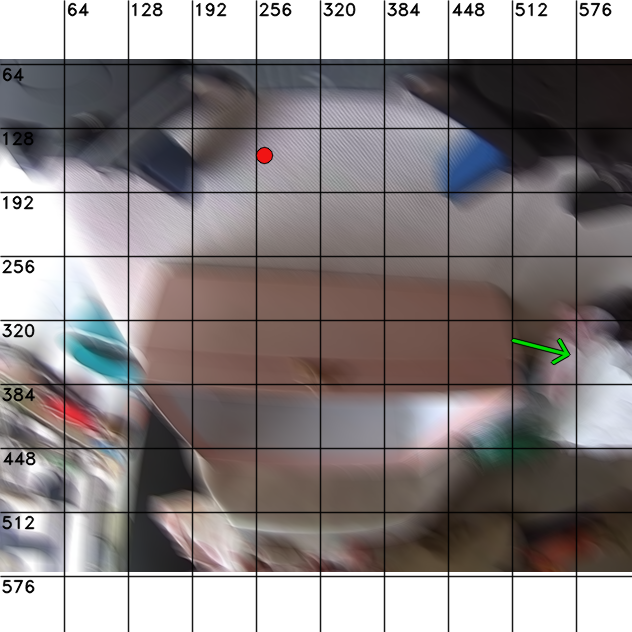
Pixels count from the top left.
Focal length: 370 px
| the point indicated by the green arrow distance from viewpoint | 8.7 inches |
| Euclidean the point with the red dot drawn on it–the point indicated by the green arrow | 9.2 inches |
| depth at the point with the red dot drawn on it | 5.5 inches |
